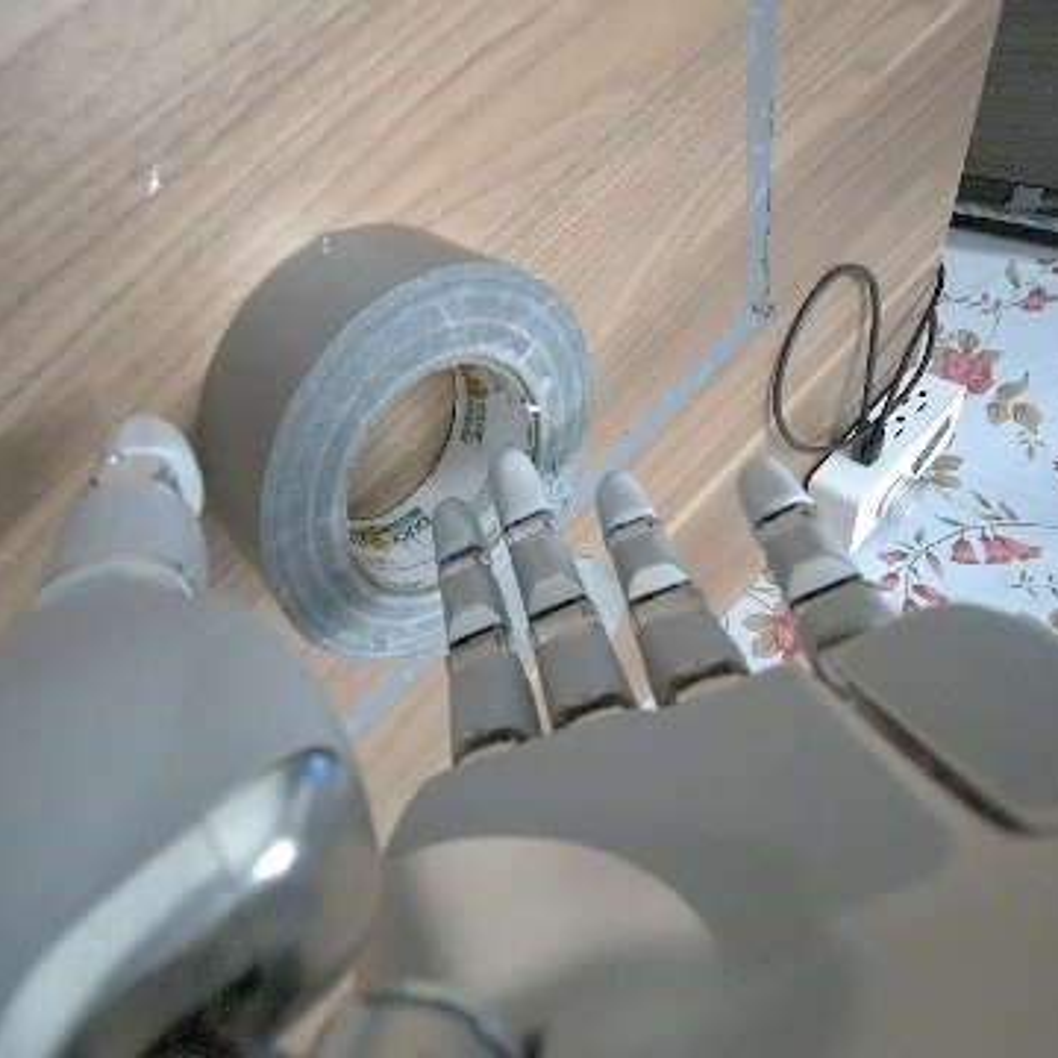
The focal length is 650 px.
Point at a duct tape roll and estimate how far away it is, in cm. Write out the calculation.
Pixel: (389, 307)
Edge pixels: (262, 569), (519, 270)
Size in pixels = √((519 - 262)² + (569 - 270)²) = 394 px
Actual size ≈ 10.7 cm
Depth = focal length · actual size / size in pixels = 650 · 10.7 / 394 = 17.7 cm
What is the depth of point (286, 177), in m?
0.19
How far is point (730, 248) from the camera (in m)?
0.34
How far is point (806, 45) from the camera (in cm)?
30.0
